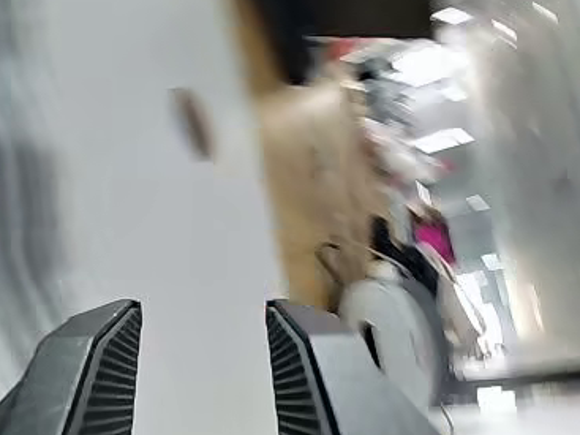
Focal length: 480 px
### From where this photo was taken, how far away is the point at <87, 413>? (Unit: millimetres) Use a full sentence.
The point at <87, 413> lies at roughly 59mm from the camera.

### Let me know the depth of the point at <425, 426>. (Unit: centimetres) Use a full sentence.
From where the picture was taken, the point at <425, 426> is about 6.2cm away.

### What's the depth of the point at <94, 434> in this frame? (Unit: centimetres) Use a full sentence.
The distance between the lens and the point at <94, 434> is 6.0cm.

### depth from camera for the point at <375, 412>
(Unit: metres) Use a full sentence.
The distance from the camera to the point at <375, 412> is 0.063m.

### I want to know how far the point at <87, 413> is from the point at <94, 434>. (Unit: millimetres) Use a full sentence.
The point at <87, 413> and the point at <94, 434> sit about 4mm from each other.

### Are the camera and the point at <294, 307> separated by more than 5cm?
yes

